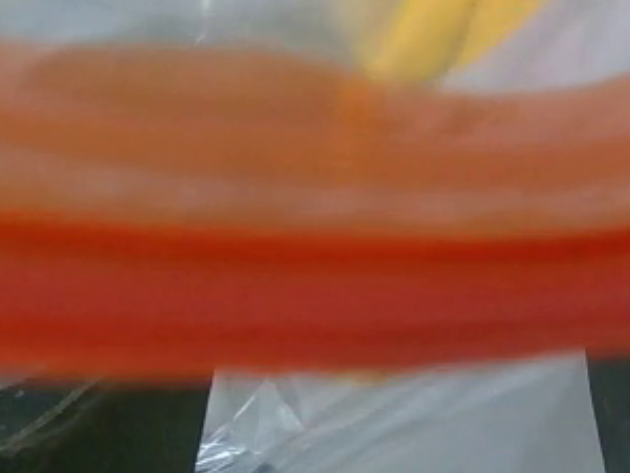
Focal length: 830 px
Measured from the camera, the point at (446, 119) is 23.5 cm away.
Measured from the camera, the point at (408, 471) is 30.3 cm away.
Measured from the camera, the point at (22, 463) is 8.0 cm away.
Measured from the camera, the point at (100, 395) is 9.9 cm away.
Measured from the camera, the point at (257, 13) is 25.0 cm away.
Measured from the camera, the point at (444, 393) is 28.0 cm away.
